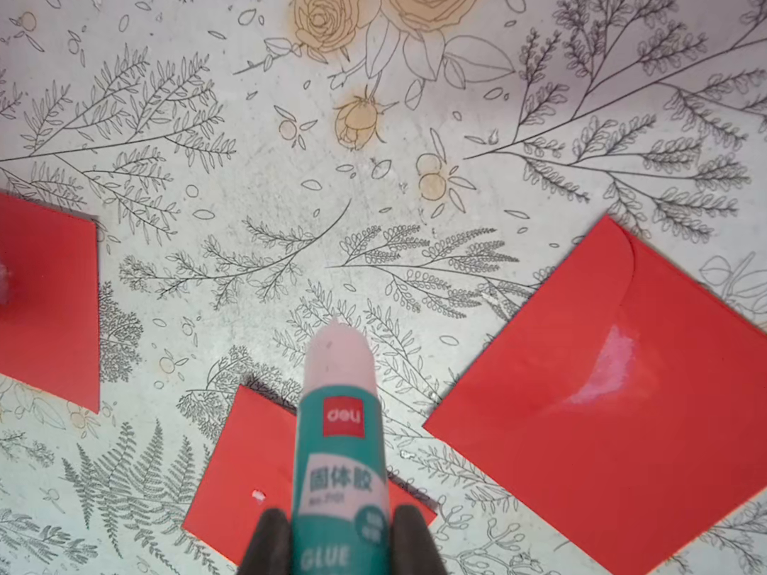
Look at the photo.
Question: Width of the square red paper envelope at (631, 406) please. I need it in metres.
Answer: about 0.110m

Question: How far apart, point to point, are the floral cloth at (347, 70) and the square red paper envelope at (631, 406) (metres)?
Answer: about 0.168m

